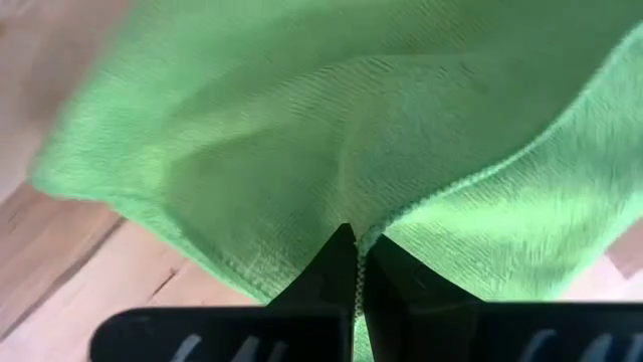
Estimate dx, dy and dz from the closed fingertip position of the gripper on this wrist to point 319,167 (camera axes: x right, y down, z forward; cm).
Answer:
(-1.3, -2.4, 1.3)

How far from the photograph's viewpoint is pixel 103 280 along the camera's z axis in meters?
0.155

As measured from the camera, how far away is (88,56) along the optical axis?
0.443 ft

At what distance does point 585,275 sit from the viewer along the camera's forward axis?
0.153m

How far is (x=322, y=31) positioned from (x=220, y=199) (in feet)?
0.242

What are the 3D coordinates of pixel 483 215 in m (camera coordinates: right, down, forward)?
(0.063, 0.013, 0.130)

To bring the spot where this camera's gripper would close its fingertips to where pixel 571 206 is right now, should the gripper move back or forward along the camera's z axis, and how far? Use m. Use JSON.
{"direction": "forward", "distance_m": 0.023}

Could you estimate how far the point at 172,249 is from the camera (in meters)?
0.150

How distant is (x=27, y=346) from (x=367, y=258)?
7.36 inches

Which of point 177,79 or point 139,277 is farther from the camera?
point 139,277

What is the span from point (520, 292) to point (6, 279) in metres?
0.234

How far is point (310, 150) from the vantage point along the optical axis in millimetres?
123

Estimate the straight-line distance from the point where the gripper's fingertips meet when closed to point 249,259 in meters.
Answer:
0.043

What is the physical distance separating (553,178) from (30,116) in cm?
22.1

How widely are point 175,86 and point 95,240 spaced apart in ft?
0.287

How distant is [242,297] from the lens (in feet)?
0.508

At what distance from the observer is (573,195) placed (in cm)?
13.1

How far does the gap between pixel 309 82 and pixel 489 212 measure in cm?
8.7

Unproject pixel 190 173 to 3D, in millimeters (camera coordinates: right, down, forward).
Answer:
(-52, -3, 126)

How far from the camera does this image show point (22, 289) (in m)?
0.154

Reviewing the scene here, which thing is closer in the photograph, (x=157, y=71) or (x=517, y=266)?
(x=157, y=71)

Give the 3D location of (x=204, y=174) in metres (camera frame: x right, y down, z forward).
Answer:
(-0.047, -0.003, 0.126)

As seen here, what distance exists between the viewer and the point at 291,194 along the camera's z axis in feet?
0.401

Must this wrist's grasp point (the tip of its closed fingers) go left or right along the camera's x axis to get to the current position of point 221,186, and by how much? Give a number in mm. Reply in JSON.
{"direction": "left", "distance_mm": 51}
